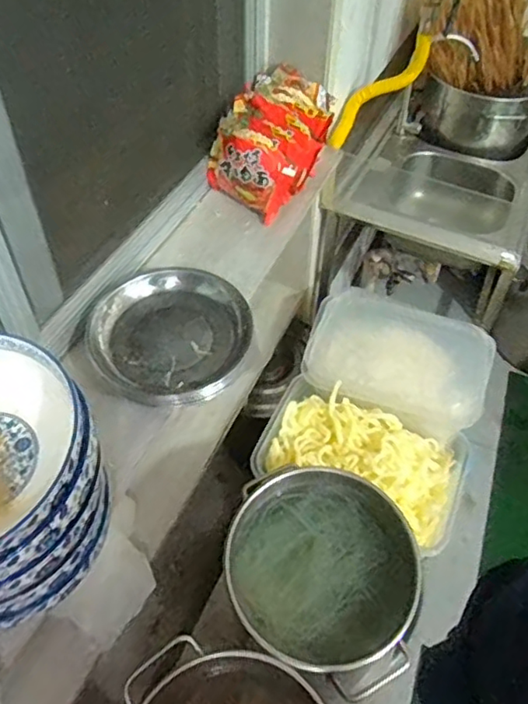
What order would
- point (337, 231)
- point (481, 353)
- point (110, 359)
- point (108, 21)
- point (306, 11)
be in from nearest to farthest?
point (110, 359)
point (306, 11)
point (108, 21)
point (481, 353)
point (337, 231)

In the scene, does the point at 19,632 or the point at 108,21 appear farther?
the point at 108,21

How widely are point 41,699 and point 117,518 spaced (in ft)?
0.82

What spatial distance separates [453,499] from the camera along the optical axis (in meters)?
1.10

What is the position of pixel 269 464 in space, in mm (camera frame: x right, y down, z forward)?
(12, 195, 1112)

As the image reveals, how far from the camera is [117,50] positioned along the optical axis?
3.693 ft

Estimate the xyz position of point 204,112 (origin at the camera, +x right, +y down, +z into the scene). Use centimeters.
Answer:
(-11.5, -46.8, 113.1)

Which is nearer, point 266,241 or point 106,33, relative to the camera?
point 266,241

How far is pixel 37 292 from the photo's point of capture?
0.73 m

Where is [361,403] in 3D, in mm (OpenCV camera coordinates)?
(186, 93, 1153)

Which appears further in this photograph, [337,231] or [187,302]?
[337,231]

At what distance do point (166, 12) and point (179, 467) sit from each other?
836 mm

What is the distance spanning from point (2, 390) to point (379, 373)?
76.7cm

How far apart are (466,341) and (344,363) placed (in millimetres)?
261

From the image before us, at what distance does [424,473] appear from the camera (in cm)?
109.2

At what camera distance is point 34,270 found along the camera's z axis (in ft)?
2.35

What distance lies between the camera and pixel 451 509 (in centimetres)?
108.7

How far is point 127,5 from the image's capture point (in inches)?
41.39

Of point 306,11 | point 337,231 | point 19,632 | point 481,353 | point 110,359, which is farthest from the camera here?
point 337,231

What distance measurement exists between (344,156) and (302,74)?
7.39 inches

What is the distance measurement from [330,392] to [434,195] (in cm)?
59.2

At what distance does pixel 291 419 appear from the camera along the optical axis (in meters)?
1.15

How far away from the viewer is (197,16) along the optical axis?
99.8 centimetres
